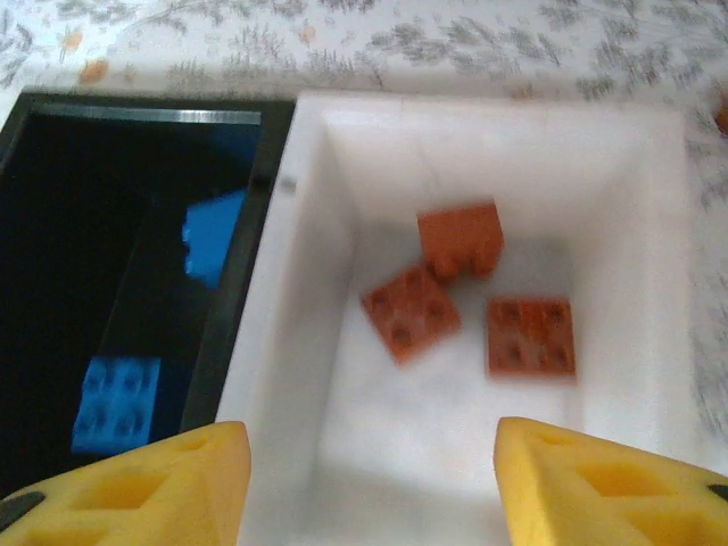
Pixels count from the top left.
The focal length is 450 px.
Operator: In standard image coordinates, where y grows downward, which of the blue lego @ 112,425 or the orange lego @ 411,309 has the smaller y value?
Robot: the orange lego
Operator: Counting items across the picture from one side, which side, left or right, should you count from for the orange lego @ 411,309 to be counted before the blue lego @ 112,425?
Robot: right
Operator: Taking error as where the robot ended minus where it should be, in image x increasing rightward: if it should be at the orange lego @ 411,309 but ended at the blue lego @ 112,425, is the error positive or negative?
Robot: negative
